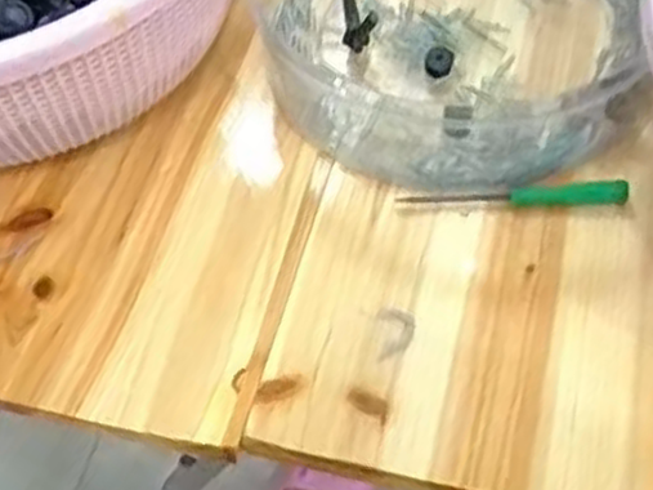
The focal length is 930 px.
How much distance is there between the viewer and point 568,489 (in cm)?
33.2

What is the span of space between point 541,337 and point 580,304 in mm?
22

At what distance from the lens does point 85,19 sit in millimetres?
345

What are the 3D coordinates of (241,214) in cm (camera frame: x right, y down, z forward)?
(-3.8, -1.4, 41.9)

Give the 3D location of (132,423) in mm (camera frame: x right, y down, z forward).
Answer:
(-76, 70, 363)

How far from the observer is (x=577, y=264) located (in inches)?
15.17

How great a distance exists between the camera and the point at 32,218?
1.393ft

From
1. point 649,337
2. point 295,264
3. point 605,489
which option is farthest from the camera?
point 295,264

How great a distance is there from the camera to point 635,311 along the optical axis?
37.2cm

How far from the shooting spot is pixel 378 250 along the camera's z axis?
39.8 cm

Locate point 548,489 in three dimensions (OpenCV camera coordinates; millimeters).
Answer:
(80, 88, 333)

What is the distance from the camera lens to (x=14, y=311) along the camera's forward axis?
398mm

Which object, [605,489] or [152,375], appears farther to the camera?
[152,375]

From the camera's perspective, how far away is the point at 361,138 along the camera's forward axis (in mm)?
430

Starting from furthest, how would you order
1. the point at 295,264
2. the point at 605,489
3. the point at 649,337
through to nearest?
the point at 295,264
the point at 649,337
the point at 605,489

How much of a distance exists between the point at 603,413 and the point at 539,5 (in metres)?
0.223

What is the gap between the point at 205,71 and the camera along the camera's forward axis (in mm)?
471

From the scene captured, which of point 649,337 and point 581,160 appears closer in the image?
point 649,337

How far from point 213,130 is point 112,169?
0.051 meters

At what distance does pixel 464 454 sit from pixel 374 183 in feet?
0.434

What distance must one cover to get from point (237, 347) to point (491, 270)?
110mm

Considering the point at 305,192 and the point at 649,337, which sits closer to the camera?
the point at 649,337

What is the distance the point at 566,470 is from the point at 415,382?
6.4 centimetres
